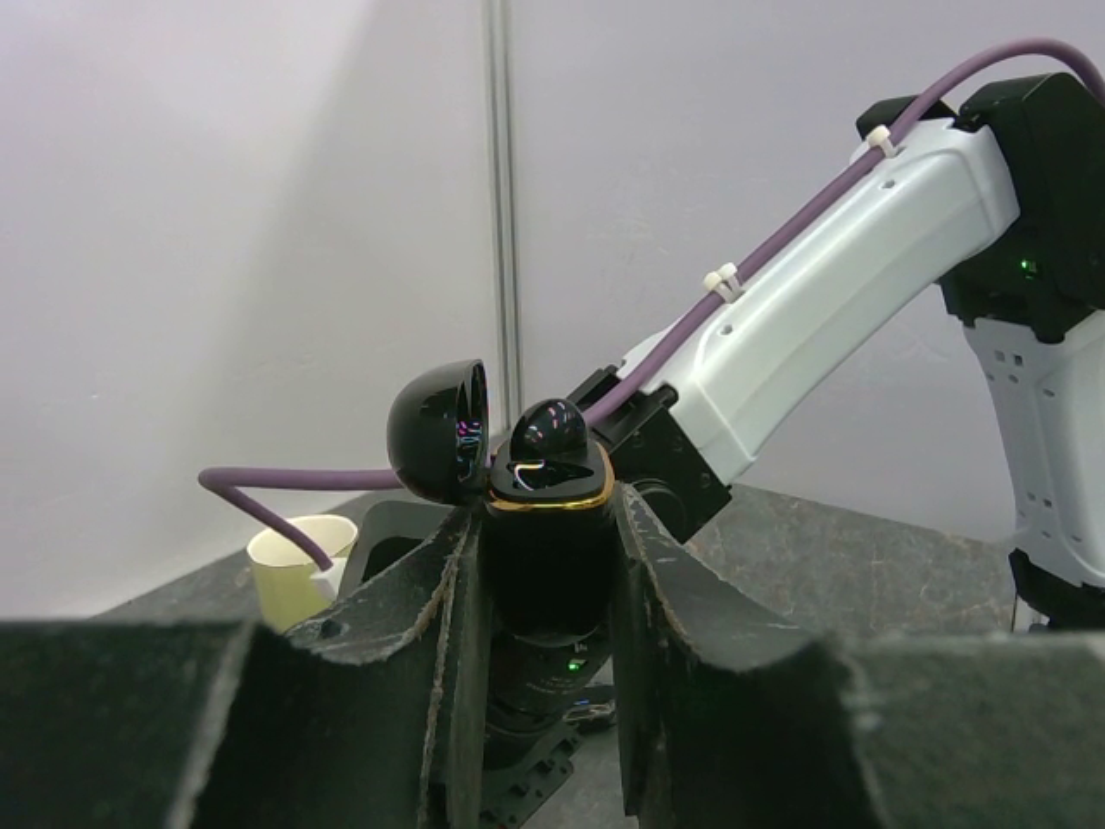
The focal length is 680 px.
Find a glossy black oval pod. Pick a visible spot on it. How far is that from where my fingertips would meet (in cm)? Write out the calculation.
Where the fingertips would meet: pixel (554, 502), depth: about 14.9 cm
Glossy black oval pod: pixel (439, 413), depth: about 11.3 cm
Forward = object depth - fingertip depth = 11.3 - 14.9 = -3.6 cm
Right of the fingertips: about -1.9 cm
Down from the fingertips: about -1.9 cm
Distance = sqrt(forward^2 + right^2 + down^2) = sqrt((-3.6)^2 + (-1.9)^2 + (-1.9)^2) = 4.5 cm
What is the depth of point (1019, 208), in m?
0.288
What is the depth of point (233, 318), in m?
0.728
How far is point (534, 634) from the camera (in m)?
0.129
